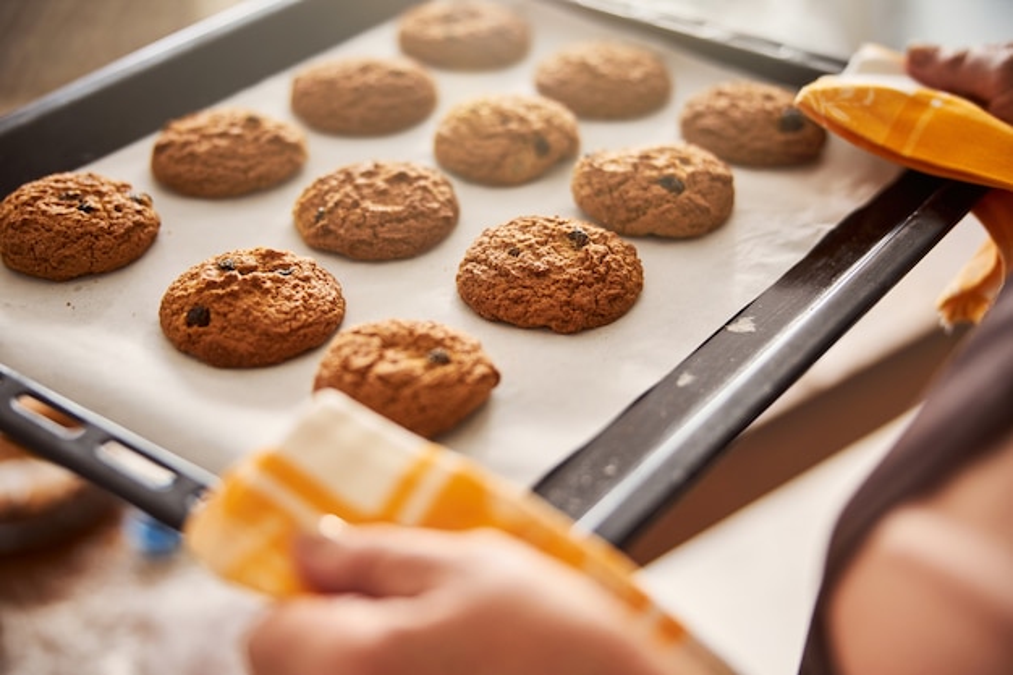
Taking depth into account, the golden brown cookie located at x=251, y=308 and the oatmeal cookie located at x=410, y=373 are 88 mm apart.
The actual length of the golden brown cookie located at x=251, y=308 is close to 72 mm.
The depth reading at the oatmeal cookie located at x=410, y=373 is 554 mm.
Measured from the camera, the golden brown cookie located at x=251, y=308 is 610 mm away.
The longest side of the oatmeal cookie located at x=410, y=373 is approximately 61 mm.
